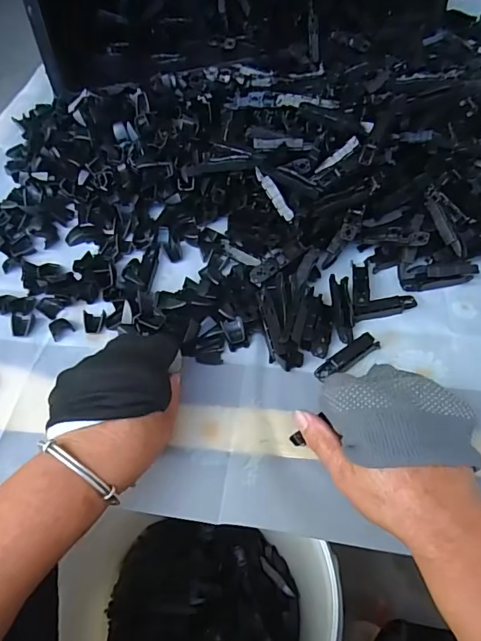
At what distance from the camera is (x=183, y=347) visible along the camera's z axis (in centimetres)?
38.6

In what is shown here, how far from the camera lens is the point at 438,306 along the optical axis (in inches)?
16.80

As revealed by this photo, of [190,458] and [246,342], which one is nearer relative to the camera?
[190,458]

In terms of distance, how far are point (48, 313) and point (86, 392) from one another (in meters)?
0.150

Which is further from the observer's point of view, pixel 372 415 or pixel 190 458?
pixel 190 458

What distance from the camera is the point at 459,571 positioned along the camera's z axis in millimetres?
259

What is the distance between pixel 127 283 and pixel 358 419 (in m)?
0.251

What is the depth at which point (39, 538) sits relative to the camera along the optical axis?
26.1 centimetres

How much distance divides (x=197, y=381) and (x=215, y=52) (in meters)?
0.515

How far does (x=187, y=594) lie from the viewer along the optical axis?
625 millimetres

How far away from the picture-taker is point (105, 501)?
29.1cm

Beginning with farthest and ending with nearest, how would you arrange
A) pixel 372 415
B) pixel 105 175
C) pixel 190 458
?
pixel 105 175 > pixel 190 458 > pixel 372 415

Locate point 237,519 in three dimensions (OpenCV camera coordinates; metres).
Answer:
(-0.002, 0.141, 0.329)

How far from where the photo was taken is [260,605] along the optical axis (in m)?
0.624

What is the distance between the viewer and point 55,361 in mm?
406

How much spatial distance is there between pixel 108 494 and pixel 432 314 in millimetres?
309

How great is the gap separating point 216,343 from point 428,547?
21.8 cm

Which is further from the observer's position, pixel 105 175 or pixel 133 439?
pixel 105 175

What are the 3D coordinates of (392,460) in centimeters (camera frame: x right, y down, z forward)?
(9.4, 8.7, 28.9)

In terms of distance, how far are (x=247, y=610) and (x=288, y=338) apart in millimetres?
438

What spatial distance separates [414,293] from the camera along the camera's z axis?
438mm

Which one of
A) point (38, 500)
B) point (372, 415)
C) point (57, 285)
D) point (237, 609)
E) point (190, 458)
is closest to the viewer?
point (38, 500)

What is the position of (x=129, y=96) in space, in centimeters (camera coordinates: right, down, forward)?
(-12.8, -25.9, 53.8)
